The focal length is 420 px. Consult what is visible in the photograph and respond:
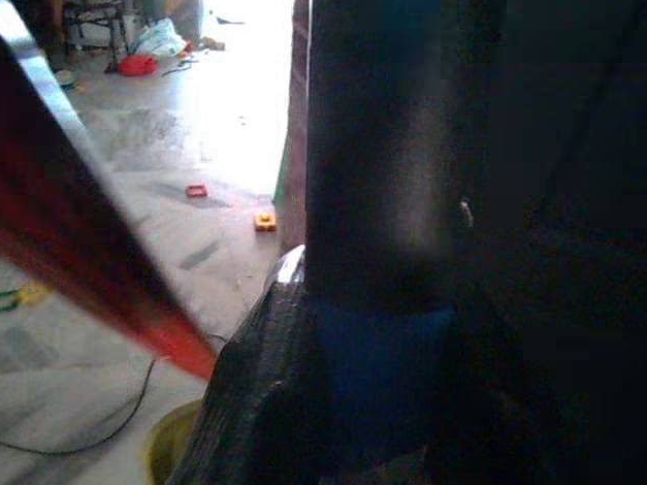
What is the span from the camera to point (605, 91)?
0.343 metres

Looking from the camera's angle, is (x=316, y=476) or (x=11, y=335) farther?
(x=11, y=335)

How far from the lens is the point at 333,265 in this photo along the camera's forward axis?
6.4 cm

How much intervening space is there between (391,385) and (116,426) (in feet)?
3.097

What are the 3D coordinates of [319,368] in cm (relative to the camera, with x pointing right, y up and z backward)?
(-0.1, -1.9, -6.3)

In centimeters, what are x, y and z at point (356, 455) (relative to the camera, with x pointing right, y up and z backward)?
(0.6, -3.6, -7.1)

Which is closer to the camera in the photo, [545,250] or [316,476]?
[316,476]

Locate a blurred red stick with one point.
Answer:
(88, 277)

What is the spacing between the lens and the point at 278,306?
0.067m

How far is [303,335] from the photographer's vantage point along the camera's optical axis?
0.063 m

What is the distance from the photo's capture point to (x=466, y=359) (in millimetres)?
62

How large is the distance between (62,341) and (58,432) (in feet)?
0.740

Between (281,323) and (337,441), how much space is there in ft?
0.077

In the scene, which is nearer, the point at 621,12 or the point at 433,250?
the point at 433,250

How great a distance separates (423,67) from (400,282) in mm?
30

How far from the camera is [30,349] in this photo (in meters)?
0.949

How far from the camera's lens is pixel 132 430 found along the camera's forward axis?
2.731ft

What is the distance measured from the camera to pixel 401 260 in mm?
61
